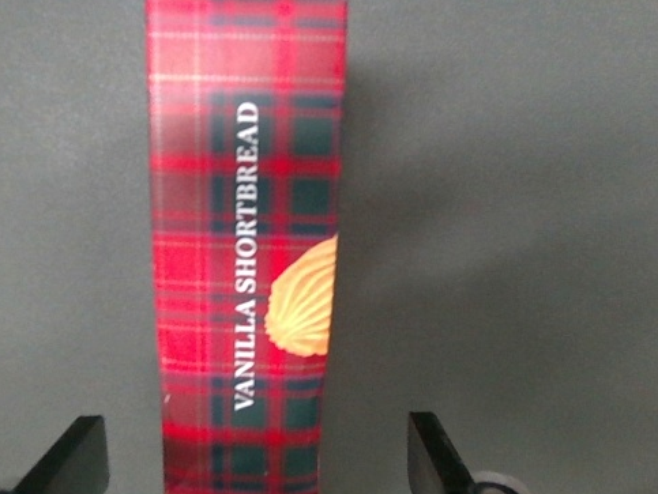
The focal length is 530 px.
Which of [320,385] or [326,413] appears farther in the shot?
[326,413]

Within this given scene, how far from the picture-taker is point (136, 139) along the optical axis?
0.667 feet

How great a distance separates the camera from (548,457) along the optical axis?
242 millimetres

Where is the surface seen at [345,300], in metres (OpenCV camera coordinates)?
(0.006, 0.022, 0.222)

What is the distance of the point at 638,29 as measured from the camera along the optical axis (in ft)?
0.67

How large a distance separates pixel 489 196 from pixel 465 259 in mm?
27

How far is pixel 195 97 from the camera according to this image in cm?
10.3

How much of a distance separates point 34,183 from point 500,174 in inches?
7.33

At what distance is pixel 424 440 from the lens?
0.13m

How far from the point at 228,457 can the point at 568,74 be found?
183 mm

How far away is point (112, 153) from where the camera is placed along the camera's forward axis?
0.668 ft

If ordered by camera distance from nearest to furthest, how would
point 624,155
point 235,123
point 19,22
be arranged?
point 235,123 < point 19,22 < point 624,155

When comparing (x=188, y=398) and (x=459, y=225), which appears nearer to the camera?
(x=188, y=398)

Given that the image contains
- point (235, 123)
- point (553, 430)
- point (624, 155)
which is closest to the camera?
point (235, 123)

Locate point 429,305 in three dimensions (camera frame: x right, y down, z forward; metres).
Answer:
(0.042, 0.024, 0.224)

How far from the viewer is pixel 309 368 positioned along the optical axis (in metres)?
0.12

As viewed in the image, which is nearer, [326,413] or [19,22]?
[19,22]

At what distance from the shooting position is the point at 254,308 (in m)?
0.12

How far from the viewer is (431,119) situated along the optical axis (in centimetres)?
20.7

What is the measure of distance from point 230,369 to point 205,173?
4.4 cm

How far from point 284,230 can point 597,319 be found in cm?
17.2

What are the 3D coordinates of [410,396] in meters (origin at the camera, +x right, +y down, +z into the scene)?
(0.035, 0.065, 0.232)
